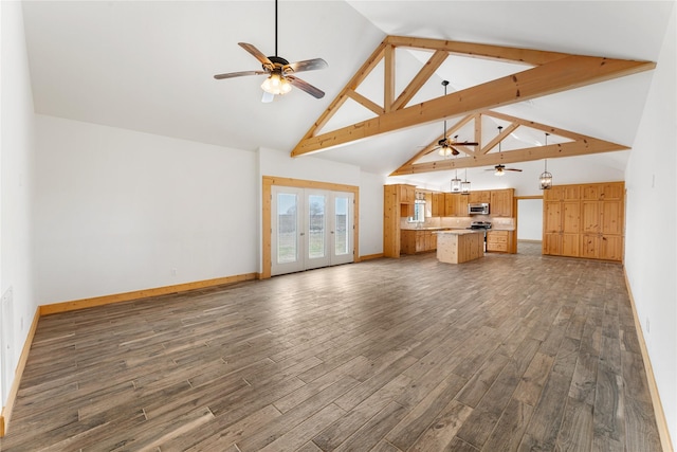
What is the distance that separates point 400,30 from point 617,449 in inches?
204

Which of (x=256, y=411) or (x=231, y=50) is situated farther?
(x=231, y=50)

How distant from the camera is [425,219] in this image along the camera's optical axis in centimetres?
1193

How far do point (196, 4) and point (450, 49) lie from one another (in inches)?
131

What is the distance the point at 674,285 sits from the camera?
175 cm

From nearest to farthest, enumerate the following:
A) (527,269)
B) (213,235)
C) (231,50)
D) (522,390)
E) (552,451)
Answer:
(552,451) → (522,390) → (231,50) → (213,235) → (527,269)

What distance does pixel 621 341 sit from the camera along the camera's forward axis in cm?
307

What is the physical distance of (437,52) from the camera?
428 centimetres

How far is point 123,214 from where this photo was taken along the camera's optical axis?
464 centimetres

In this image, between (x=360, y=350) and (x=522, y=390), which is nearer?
(x=522, y=390)

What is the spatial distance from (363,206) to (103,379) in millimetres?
7415

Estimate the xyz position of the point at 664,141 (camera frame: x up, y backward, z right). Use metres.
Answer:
(0.65, -2.15, 2.52)

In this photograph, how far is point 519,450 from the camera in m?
1.65

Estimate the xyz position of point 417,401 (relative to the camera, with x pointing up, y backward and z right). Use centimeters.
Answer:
(-131, -208, 59)

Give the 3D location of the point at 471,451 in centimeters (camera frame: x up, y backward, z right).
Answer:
(-132, -164, 78)

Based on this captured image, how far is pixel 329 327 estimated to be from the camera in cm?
347

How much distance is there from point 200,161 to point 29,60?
2.49m

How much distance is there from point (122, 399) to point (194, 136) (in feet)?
14.8

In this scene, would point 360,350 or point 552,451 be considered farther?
point 360,350

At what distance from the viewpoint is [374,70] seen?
5539 mm

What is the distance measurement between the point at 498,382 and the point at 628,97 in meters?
3.65

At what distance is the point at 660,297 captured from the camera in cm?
218

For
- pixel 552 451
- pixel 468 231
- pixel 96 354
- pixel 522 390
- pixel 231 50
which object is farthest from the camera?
pixel 468 231
